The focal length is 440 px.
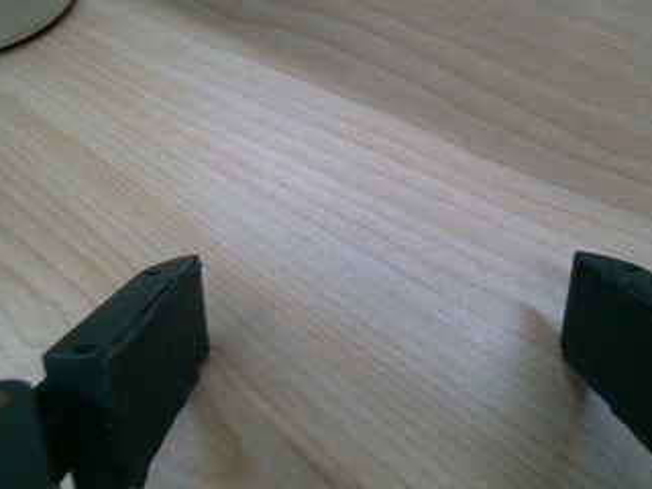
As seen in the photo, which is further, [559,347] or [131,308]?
[559,347]

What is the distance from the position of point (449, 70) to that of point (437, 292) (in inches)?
3.16

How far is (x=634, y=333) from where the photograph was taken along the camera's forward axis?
0.067 metres

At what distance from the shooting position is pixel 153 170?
0.423 feet

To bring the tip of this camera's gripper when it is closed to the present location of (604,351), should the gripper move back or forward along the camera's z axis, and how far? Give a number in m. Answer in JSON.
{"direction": "back", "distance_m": 0.038}

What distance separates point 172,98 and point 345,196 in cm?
6.7

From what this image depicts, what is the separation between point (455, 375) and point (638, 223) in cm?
6.7

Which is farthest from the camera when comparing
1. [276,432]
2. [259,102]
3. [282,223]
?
[259,102]

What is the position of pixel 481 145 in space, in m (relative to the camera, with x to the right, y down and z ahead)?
(0.046, -0.029, 0.129)

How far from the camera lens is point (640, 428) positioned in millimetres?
66

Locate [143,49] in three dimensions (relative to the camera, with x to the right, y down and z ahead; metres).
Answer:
(-0.063, -0.067, 0.155)

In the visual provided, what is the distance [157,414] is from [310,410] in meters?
0.036

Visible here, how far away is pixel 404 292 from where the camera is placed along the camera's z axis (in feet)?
0.353

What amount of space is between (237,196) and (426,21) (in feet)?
0.318

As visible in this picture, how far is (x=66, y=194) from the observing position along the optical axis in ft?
0.414

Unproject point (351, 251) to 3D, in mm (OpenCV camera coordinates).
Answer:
(7, 2, 114)

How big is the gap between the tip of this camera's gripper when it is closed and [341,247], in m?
0.012

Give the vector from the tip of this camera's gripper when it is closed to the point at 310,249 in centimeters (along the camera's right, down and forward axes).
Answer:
(-1.8, -0.5, 0.3)

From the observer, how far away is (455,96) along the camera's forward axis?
139 mm

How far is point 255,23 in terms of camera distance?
6.30 inches

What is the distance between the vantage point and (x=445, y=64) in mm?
146

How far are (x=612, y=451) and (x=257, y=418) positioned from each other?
7.4 cm

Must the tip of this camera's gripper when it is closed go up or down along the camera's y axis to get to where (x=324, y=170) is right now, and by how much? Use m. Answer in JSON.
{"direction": "up", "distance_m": 0.028}

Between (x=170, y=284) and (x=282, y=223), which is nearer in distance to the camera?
(x=170, y=284)

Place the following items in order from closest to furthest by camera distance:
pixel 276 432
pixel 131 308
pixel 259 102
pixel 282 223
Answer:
pixel 131 308
pixel 276 432
pixel 282 223
pixel 259 102

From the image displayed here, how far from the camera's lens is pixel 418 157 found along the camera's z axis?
0.127m

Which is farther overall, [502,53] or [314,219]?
[502,53]
